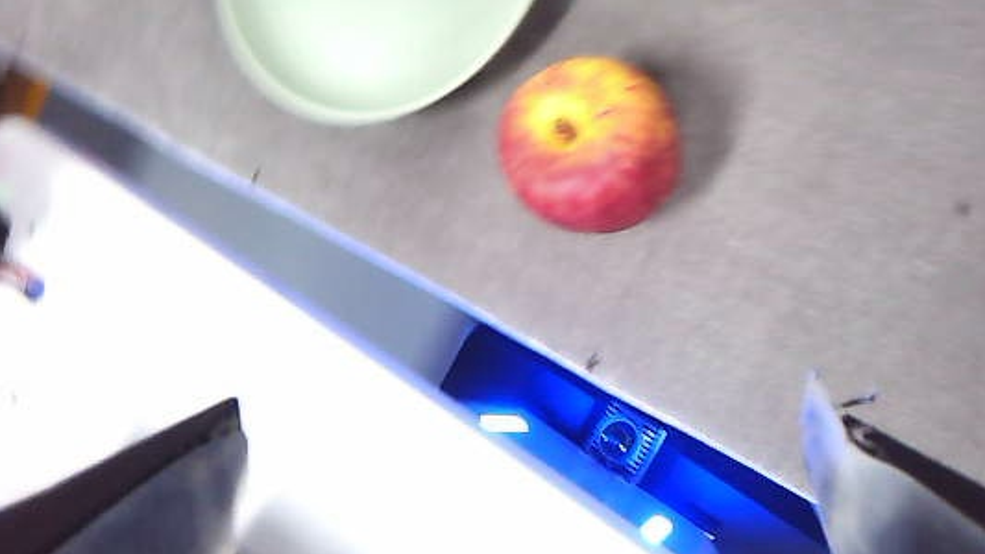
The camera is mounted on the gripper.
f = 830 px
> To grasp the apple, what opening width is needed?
7.2 cm
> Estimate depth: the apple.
31.9 cm
